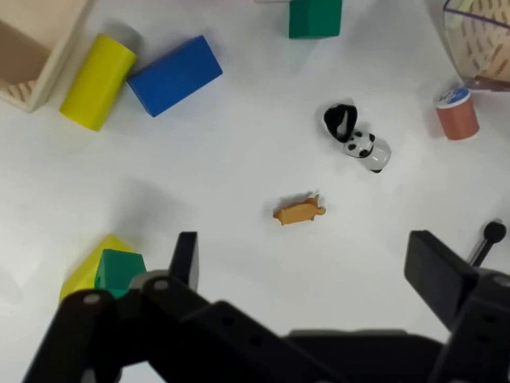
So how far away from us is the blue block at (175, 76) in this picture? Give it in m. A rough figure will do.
approximately 0.27 m
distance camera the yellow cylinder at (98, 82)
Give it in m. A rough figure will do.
approximately 0.26 m
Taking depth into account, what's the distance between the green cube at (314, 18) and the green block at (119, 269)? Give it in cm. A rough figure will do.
approximately 23 cm
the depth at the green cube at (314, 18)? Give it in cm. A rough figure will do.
approximately 29 cm
